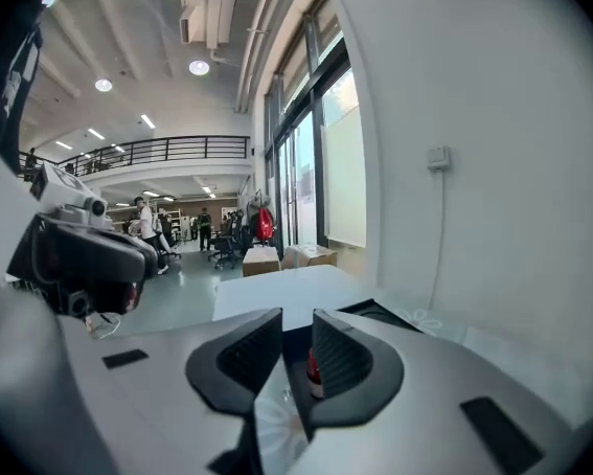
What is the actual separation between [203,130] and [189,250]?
3.875 m

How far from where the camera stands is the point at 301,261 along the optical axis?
134.6cm

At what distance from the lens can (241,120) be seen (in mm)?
4441

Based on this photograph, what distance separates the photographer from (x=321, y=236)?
1861 mm

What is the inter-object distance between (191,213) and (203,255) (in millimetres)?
1924

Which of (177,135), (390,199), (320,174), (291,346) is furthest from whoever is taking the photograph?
(177,135)

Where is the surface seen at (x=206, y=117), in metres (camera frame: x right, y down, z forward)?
(-2.951, -3.892, 4.001)

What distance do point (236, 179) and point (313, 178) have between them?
4.154 m

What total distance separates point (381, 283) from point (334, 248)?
3.465 feet

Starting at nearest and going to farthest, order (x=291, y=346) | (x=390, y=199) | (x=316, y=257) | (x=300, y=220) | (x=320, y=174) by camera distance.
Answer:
(x=291, y=346) < (x=390, y=199) < (x=316, y=257) < (x=320, y=174) < (x=300, y=220)

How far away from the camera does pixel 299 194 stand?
2.311 metres

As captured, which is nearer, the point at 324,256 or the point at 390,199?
the point at 390,199

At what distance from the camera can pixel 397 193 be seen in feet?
2.087

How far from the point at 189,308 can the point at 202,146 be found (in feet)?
15.687

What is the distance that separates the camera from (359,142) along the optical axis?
3.965 ft

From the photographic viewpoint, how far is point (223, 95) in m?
3.978

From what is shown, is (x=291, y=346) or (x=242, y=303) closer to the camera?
(x=291, y=346)

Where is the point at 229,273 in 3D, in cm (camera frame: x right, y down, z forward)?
(-130.3, 70.4, 291.0)

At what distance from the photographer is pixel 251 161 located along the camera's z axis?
445.8 centimetres

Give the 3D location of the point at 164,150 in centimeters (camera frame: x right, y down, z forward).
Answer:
(-414.7, -272.1, 372.7)

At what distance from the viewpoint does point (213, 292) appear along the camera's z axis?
7.248ft

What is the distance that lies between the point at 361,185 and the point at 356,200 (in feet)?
0.473

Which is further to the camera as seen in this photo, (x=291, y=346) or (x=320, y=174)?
(x=320, y=174)
